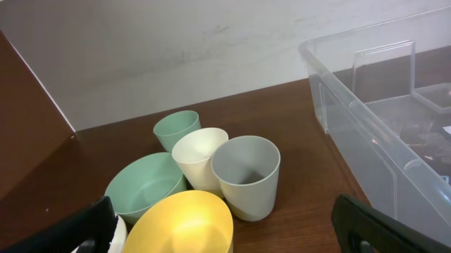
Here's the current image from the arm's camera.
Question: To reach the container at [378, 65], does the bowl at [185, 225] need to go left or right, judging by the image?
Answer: right

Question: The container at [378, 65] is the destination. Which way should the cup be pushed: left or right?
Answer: right

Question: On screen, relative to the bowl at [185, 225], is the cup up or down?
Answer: up

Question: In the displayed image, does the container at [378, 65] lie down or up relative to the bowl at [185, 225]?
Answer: up

